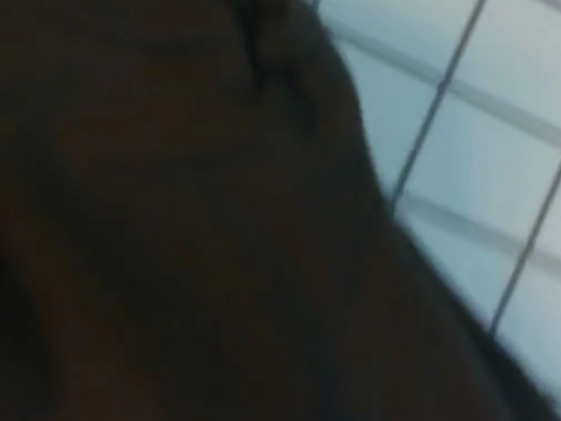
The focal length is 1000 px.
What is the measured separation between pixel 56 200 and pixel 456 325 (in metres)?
0.121

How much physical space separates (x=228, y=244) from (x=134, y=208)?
0.028m

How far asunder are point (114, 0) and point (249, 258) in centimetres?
7.9

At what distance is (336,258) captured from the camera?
0.948 ft

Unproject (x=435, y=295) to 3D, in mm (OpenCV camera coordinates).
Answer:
(46, 25, 297)

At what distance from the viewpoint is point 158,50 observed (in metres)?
0.275

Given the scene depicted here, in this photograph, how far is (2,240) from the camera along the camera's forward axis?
0.271 meters

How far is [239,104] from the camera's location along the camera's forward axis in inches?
10.99

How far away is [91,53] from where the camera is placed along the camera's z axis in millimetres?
274

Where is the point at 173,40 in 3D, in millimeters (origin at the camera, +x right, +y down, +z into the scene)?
(-29, -46, 274)

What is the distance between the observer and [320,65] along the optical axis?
0.281 meters

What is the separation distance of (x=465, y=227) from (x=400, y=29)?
63 millimetres

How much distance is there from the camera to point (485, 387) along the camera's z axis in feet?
0.979

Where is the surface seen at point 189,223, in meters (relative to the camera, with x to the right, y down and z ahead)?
(-0.025, 0.004, 0.280)

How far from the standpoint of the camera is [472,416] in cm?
29.6

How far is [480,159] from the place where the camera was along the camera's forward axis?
30.1cm

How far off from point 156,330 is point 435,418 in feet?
0.280

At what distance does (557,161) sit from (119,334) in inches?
5.54
